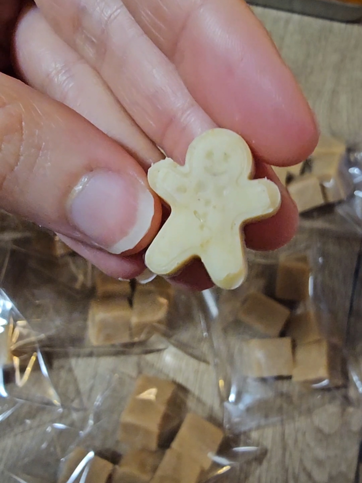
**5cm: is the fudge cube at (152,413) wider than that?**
no

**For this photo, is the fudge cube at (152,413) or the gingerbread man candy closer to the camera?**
gingerbread man candy

